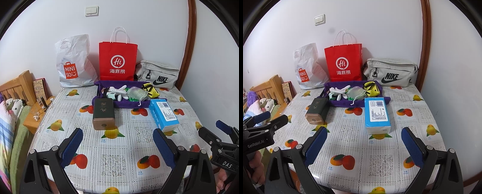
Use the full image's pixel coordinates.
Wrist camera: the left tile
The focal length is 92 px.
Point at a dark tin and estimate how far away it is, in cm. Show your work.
Location: (103, 113)
Edge pixels: (93, 115), (114, 113)
Size in the image = √((114 − 93)² + (115 − 113)²) = 21 px
True size ≈ 7.7 cm
Depth = focal length × true size / size in the image = 92 × 7.7 / 21 = 33.7 cm
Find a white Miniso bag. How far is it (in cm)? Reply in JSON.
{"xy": [73, 63], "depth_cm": 41.4}
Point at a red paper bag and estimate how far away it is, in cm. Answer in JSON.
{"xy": [118, 59], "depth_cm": 50.6}
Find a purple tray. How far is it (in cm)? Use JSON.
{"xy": [131, 104], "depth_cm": 42.5}
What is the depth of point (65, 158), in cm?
6.2
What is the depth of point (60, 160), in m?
0.056
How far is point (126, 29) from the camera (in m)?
0.474
